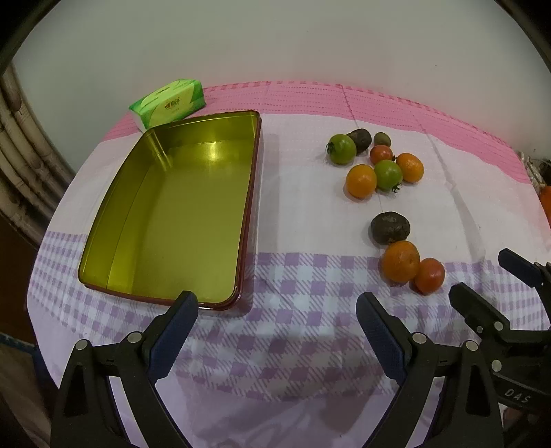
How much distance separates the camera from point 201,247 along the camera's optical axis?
0.658 ft

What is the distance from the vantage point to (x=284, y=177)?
0.241 m

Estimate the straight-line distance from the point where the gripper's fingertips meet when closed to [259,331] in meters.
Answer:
0.055

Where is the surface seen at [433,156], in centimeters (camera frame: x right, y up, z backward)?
(25.6, 12.5, -25.7)

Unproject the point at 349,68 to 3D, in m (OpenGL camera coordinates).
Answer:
(0.157, 0.352, -0.332)

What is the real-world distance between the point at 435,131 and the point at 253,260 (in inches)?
16.51

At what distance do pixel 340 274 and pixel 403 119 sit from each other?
34.2 cm

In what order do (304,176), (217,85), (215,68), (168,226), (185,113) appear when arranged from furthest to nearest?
(217,85) → (215,68) → (185,113) → (304,176) → (168,226)

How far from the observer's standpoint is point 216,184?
0.783 feet

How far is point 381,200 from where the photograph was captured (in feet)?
0.719

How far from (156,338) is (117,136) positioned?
49.6 cm

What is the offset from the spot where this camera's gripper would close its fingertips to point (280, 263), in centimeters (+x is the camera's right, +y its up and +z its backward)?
(0.4, 0.7, -5.7)

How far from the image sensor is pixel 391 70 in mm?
308

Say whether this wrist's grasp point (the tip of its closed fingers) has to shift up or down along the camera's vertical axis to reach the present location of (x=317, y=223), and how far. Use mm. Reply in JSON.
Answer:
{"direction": "up", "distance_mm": 44}

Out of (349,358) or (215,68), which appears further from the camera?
(215,68)

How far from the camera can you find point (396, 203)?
0.216 meters

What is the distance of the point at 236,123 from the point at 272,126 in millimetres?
67

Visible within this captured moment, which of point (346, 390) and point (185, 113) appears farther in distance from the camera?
point (185, 113)

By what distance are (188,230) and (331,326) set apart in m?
0.167

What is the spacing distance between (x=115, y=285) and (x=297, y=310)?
19.7 centimetres

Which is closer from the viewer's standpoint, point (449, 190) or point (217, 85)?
point (449, 190)

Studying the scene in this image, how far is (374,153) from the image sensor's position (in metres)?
0.233

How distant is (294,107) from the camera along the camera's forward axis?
0.327m

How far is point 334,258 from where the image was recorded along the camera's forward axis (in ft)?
0.614

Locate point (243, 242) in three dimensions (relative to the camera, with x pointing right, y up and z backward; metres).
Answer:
(-0.023, -0.006, -0.147)

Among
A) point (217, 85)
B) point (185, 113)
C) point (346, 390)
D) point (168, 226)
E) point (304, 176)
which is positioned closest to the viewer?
point (346, 390)

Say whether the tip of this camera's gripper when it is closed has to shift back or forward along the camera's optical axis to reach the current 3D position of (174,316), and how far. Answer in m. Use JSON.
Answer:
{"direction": "back", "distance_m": 0.048}
